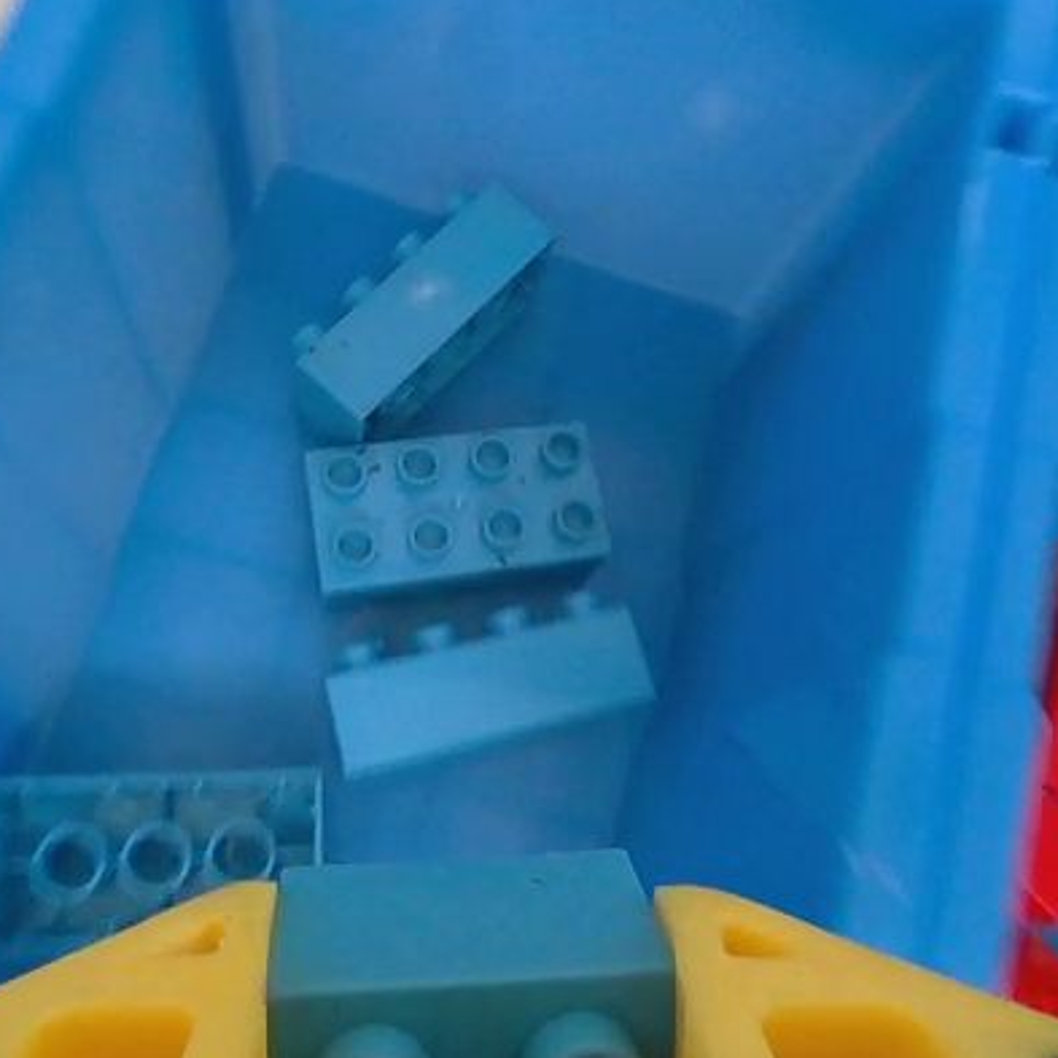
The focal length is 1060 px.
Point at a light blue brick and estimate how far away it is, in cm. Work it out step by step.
Position in the image: (467, 507)
Edge pixels: (313, 525), (600, 500)
Apparent size = sqrt((600 - 313)^2 + (525 - 500)^2) = 288 px
Actual size ≈ 6.2 cm
Depth = focal length * actual size / apparent size = 1060 * 6.2 / 288 = 22.8 cm
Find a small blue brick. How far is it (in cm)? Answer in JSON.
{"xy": [84, 857], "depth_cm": 20.1}
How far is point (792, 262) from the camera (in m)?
0.24
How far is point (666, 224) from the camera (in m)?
0.24
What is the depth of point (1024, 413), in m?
0.15
